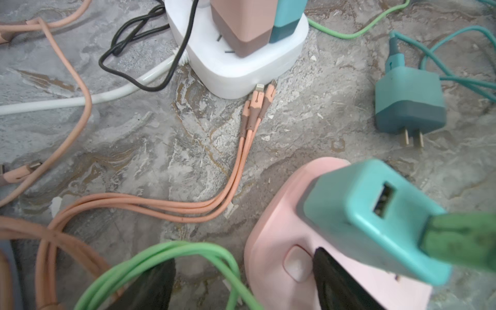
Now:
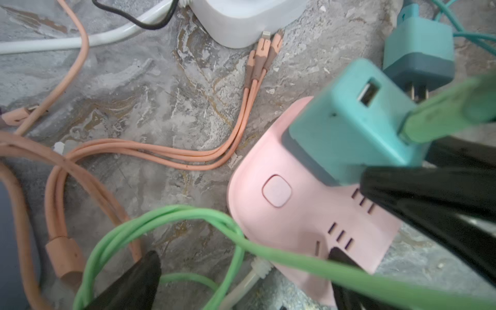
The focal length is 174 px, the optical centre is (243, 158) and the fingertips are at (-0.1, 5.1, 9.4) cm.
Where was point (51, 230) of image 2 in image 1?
[40, 299]
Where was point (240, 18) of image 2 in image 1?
[235, 77]
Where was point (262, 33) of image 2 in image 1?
[256, 86]
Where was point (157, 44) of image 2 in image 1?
[157, 98]
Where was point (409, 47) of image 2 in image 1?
[399, 95]
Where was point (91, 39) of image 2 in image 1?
[94, 98]
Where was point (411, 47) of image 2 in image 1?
[401, 95]
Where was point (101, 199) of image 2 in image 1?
[91, 267]
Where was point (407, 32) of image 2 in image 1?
[395, 81]
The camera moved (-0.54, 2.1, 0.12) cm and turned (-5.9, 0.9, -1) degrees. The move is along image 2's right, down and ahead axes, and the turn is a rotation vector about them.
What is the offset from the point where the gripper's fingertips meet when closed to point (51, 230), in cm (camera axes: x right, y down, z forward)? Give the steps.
Match in image 1: (40, 299)
Lens distortion: small
Corrected for the turn = (40, 299) rotated by (5.9, -0.9, 1) degrees = (46, 270)
Disparity in y = 270 - 230 = 40 px
Pixels from centre = 270 - 158 = 112 px
Depth = (focal length * move down - pixels from centre * move ahead) / disparity = (174 * 2.1 - 112 * 0.12) / 40 = (365.4 - 13.44) / 40 = 351.96 / 40 = 8.8 cm
Right of the camera ≈ -9.7 cm
Down from the camera ≈ 3.4 cm
Offset = (right, down, depth) - fingertips = (-9.7, 3.4, 8.8) - (-0.1, 5.1, 9.4) = (-9.6, -1.7, -0.6) cm
Between the fingers? no
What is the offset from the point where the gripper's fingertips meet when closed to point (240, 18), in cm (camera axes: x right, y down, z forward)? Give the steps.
Match in image 1: (235, 77)
Lens distortion: small, but non-square pixels can throw off triangulation
Estimated depth ≈ 11.6 cm
Right of the camera ≈ -0.2 cm
Down from the camera ≈ -8.7 cm
Offset = (right, down, depth) - fingertips = (-0.2, -8.7, 11.6) - (-0.1, 5.1, 9.4) = (-0.1, -13.8, 2.2) cm
Between the fingers? no
